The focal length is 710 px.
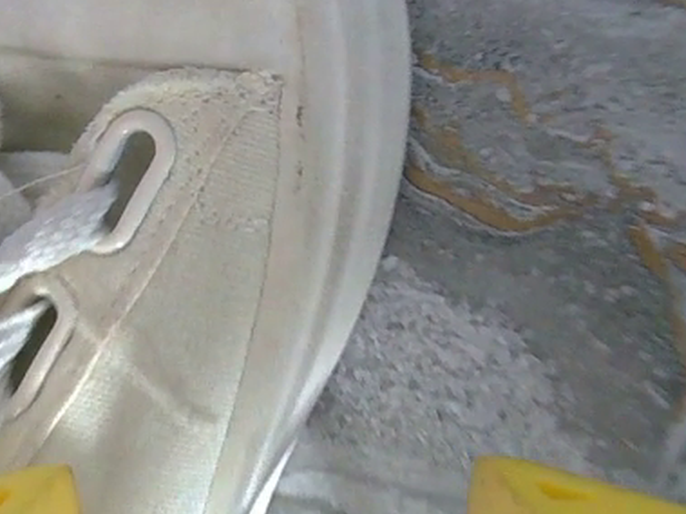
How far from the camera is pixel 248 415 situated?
0.115 meters

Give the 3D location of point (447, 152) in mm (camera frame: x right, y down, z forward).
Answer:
(21, -21, 144)

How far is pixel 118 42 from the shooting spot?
10.8cm

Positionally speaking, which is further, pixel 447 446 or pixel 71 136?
pixel 447 446

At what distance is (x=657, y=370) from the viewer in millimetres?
133

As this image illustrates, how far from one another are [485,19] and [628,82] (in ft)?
0.096

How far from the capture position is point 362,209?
126 millimetres

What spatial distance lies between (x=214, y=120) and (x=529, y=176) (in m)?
0.065

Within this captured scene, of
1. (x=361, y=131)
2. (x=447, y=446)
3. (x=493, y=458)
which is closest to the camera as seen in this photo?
(x=493, y=458)

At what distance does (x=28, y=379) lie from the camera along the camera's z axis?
106 millimetres

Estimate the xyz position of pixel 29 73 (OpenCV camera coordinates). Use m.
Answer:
(-0.053, -0.031, 0.114)

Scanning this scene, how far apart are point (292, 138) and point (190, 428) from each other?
48 mm

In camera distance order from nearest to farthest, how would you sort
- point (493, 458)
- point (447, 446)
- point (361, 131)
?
point (493, 458), point (361, 131), point (447, 446)

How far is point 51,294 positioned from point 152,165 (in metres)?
0.026

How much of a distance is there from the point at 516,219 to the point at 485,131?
18 mm

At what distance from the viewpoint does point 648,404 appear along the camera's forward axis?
13.4 cm

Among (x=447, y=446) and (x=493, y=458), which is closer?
(x=493, y=458)

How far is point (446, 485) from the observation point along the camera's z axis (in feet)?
0.477

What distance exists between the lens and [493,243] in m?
0.141

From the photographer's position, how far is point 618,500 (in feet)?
0.268

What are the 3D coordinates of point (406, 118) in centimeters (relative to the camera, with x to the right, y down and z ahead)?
(1.2, -2.7, 13.9)

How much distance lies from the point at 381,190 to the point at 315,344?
0.031 meters

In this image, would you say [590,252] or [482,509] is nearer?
[482,509]
